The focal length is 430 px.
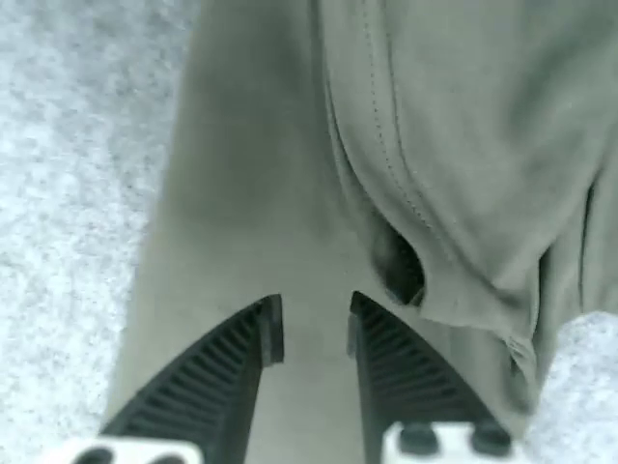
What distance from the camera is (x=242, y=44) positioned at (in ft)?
0.441

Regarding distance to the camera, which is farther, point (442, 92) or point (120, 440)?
point (442, 92)

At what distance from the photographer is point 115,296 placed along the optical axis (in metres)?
0.165

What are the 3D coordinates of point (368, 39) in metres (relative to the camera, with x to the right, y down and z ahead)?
(0.018, -0.058, 0.131)

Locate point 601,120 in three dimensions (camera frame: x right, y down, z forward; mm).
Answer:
(93, -36, 139)

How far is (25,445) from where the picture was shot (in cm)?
19.0

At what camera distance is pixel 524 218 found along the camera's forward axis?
14.0 cm

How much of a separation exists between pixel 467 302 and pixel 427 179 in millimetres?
45

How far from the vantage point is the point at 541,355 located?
166mm

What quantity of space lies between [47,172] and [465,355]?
6.30 inches

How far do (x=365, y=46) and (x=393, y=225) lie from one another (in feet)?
0.184

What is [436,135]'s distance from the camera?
0.133 meters

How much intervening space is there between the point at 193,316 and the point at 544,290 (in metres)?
0.128

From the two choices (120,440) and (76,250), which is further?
(76,250)

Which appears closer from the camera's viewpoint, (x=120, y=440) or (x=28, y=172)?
(x=120, y=440)

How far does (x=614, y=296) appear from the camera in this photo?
0.520 feet

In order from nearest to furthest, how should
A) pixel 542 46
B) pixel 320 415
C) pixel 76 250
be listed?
pixel 542 46, pixel 76 250, pixel 320 415

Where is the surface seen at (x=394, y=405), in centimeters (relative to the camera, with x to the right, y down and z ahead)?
(1.7, 3.4, 8.7)

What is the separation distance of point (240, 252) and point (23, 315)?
0.090 m

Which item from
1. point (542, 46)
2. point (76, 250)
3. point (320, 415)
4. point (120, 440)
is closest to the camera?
point (120, 440)

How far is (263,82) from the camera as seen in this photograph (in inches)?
5.42

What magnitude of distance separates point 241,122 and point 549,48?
0.097 meters

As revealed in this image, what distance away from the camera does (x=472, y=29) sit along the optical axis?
0.430 ft
